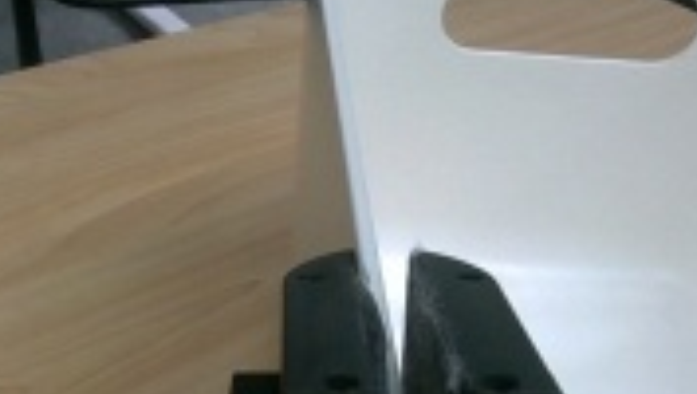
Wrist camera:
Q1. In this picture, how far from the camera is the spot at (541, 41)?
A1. About 51.3 cm

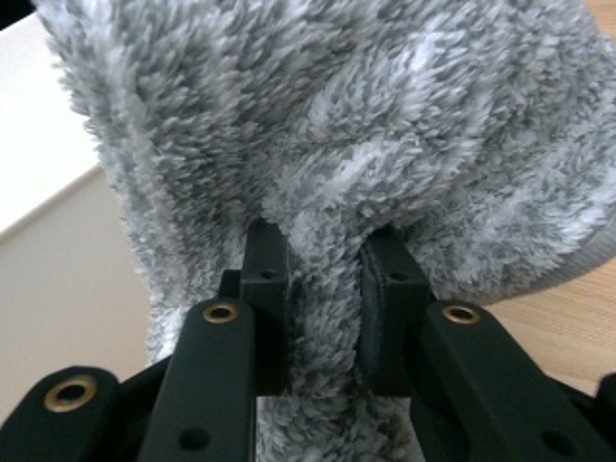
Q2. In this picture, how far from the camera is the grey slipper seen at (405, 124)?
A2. About 7.5 cm

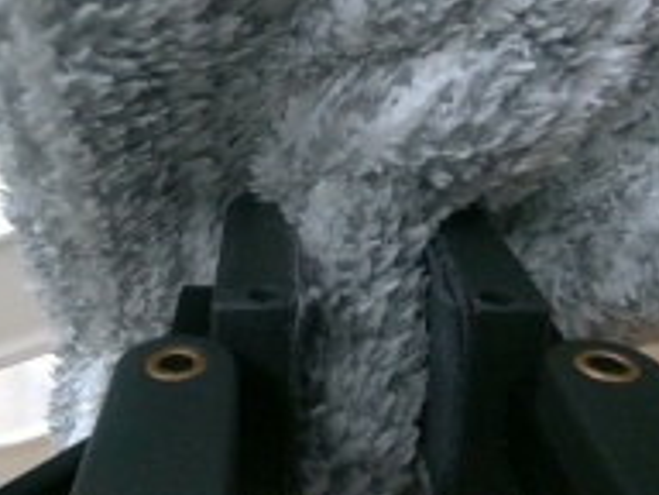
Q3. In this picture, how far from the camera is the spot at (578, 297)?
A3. About 9.9 cm

